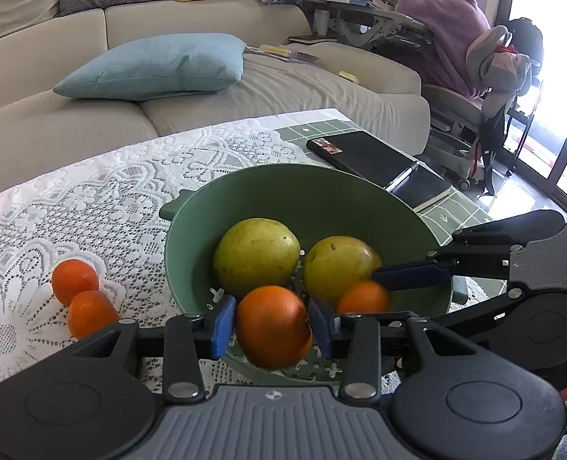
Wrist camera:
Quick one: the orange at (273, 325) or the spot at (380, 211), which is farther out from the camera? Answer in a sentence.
Comparing the orange at (273, 325) and the spot at (380, 211), the more distant object is the spot at (380, 211).

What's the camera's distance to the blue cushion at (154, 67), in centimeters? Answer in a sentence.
The blue cushion at (154, 67) lies at roughly 53.5 centimeters from the camera.

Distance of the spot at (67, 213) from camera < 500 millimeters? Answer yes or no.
yes

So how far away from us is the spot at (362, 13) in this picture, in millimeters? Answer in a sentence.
In this image, the depth of the spot at (362, 13) is roughly 1158 millimeters.

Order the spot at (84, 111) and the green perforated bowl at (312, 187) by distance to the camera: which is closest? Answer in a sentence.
Between the spot at (84, 111) and the green perforated bowl at (312, 187), the one that comes first in depth is the green perforated bowl at (312, 187).

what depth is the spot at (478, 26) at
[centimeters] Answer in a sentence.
The estimated depth of the spot at (478, 26) from the camera is 90.5 centimeters.

